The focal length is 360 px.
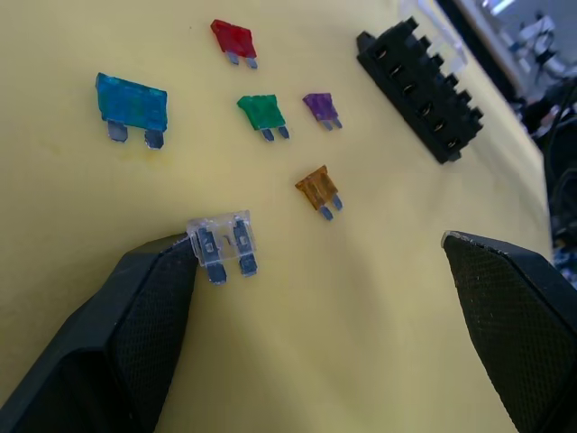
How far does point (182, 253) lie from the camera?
85mm

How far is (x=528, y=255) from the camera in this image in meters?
0.07

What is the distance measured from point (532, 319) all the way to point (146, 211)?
89 mm

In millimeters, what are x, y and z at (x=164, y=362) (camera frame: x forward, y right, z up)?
(72, -25, -31)

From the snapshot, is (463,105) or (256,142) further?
(463,105)

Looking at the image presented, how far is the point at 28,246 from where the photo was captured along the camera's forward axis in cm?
7.3

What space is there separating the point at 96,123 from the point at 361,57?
18.8 cm

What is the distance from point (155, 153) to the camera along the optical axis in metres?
0.10

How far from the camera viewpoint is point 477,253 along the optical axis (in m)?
0.08

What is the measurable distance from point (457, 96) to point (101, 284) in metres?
0.25

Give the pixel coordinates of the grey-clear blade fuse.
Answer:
(221, 244)

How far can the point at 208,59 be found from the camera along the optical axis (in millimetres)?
139

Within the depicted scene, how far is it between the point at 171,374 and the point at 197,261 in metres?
0.03

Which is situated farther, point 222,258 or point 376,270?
point 376,270

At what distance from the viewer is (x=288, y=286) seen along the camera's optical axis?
10.8 centimetres

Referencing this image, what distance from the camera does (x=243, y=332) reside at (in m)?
0.09

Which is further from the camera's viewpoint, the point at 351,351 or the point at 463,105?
the point at 463,105

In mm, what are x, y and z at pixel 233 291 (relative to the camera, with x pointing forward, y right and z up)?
(97, -14, -22)
